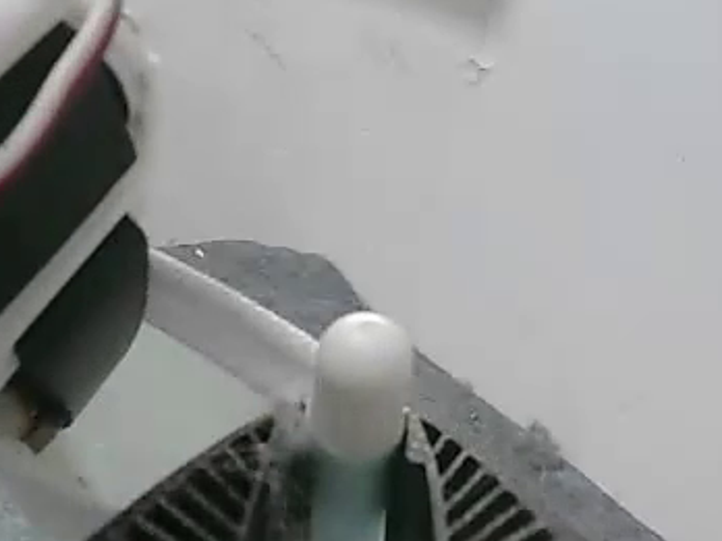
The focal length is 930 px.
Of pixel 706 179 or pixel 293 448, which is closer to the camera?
pixel 293 448

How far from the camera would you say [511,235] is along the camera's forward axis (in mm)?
507

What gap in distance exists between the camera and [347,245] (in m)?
0.602

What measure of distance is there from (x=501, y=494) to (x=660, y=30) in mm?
379

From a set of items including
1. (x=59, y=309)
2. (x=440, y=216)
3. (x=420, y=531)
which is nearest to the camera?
(x=420, y=531)

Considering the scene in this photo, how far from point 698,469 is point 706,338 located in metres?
0.062

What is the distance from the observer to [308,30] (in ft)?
2.019

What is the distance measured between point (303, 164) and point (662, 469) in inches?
12.07

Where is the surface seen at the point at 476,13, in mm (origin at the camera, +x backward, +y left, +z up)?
(-515, -64, 143)

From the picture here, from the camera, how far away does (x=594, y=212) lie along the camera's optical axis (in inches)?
18.44

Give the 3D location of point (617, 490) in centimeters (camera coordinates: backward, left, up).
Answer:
(-46.7, -12.8, -11.0)

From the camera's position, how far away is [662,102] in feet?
1.433

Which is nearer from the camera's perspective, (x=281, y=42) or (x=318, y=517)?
(x=318, y=517)

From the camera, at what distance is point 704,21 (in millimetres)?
420

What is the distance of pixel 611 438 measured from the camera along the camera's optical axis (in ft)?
1.540

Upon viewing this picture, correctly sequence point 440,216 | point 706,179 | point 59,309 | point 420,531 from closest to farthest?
point 420,531, point 59,309, point 706,179, point 440,216

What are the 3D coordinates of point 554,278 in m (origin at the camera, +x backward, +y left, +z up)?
(-0.488, -0.102, -0.004)

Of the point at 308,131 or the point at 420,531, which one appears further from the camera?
the point at 308,131

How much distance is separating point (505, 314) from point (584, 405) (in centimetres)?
6.7

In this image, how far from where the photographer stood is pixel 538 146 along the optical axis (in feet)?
1.608

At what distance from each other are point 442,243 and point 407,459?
0.431 metres

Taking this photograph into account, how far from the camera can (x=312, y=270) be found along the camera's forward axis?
0.589m

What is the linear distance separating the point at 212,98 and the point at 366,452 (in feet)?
2.004
